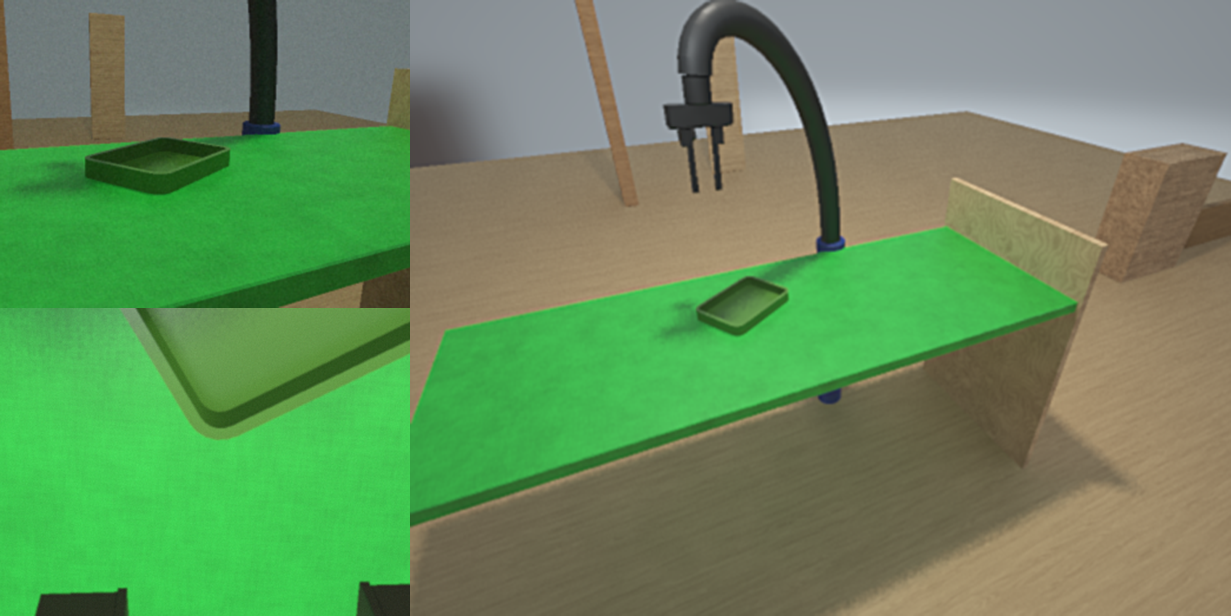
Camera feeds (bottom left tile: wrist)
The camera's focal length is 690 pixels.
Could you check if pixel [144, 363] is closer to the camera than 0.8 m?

Yes

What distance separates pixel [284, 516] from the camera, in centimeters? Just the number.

45.5

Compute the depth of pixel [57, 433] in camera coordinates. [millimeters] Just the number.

426

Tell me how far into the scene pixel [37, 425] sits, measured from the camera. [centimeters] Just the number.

42.3

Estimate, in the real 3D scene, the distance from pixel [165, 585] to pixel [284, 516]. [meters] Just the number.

0.097

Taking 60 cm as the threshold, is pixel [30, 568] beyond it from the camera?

No

